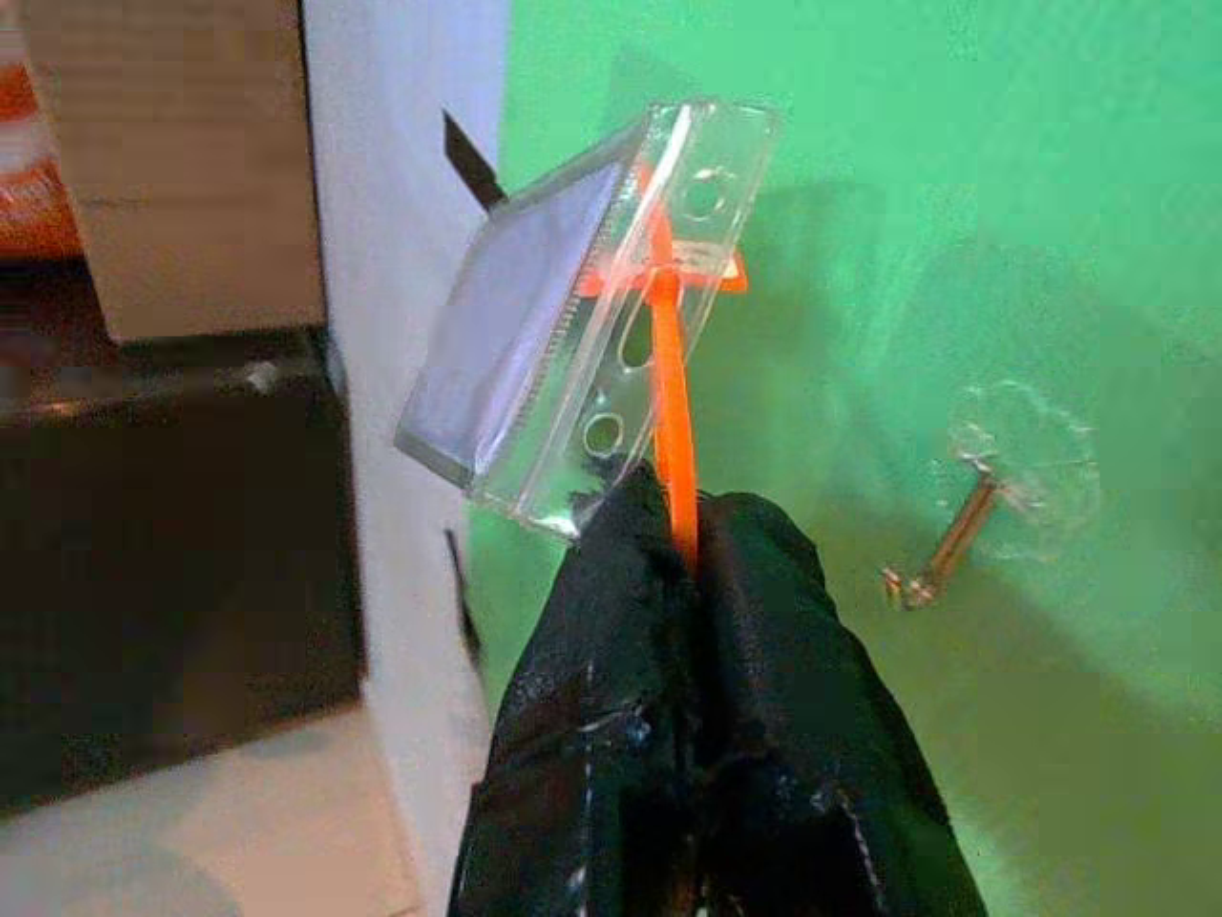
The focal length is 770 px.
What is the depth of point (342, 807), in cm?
88.6
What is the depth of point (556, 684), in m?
0.064
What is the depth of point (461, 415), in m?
0.140
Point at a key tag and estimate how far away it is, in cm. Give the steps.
Location: (531, 405)
Edge pixels: (470, 498), (704, 101)
Size in pixels = sqrt((704 - 470)^2 + (498 - 101)^2) = 461 px
Physical size: about 6.9 cm
Depth = focal length * physical size / size in pixels = 770 * 6.9 / 461 = 11.5 cm
